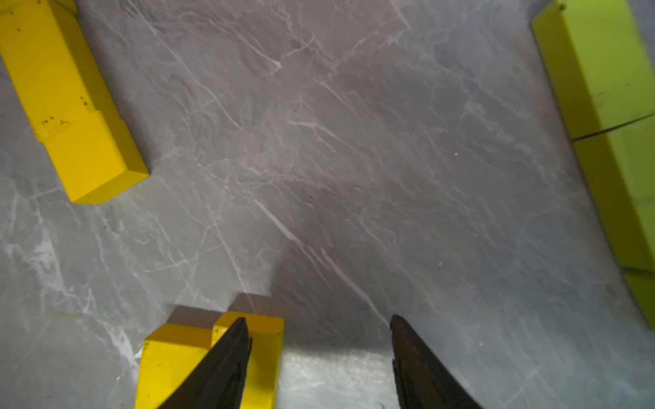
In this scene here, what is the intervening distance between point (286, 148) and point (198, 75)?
5.9 centimetres

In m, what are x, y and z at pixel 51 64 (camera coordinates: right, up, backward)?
(-0.126, 0.059, -0.107)

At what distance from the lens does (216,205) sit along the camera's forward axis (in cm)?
11.8

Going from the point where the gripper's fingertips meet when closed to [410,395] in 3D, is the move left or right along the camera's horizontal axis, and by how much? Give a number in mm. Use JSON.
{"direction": "right", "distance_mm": 30}

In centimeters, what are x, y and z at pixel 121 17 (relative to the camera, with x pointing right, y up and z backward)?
(-10.7, 9.2, -12.3)

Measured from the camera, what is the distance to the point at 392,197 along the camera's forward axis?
0.117m

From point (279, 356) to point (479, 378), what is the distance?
99mm

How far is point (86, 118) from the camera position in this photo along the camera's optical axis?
4.16 inches

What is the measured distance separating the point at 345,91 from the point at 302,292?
0.099m

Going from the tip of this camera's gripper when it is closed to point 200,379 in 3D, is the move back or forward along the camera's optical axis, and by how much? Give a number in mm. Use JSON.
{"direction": "back", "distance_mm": 30}

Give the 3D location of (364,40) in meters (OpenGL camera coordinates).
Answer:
(0.024, 0.079, -0.121)

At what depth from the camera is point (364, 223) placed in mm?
117

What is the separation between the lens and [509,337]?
114mm

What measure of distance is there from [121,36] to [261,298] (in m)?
0.149

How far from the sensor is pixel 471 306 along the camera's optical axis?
11.5cm

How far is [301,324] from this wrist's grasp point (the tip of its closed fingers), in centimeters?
2.4

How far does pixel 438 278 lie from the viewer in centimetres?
11.5

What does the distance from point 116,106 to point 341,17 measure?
12.6 centimetres

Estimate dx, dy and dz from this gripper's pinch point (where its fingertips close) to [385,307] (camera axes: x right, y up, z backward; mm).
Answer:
(32, 0, -20)

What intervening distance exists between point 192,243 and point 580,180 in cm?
19.8

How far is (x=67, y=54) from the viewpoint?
10.7 cm

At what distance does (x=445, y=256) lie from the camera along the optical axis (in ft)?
0.379
